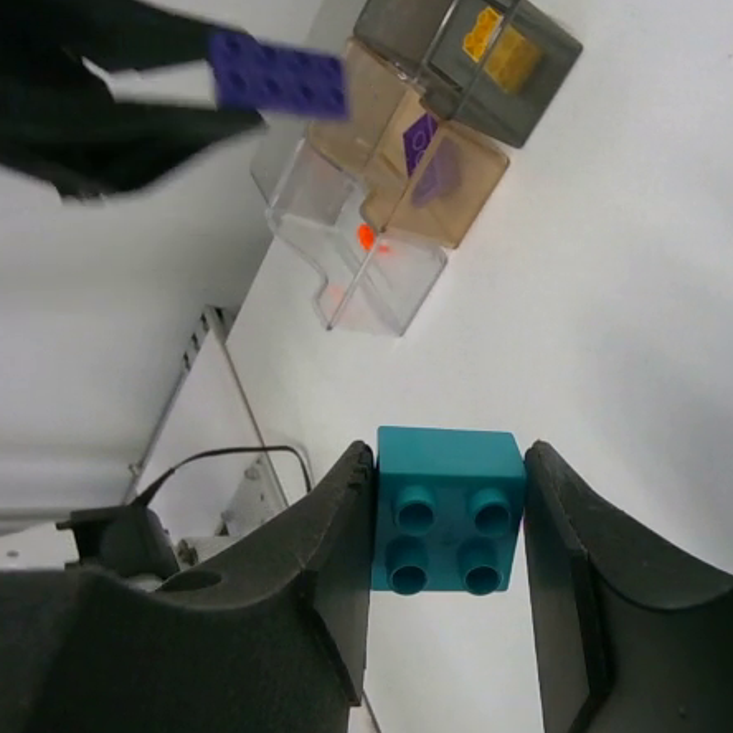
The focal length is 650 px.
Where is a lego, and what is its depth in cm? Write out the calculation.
Location: (449, 484)
Endpoints: (445, 590), (453, 432)
Size in the image = sqrt((453 - 445)^2 + (590 - 432)^2) = 158 px
Actual size ≈ 3.4 cm
Distance = focal length * actual size / size in the image = 650 * 3.4 / 158 = 14.0 cm
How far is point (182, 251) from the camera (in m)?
0.723
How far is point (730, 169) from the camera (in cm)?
31.6
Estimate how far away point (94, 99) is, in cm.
26.3
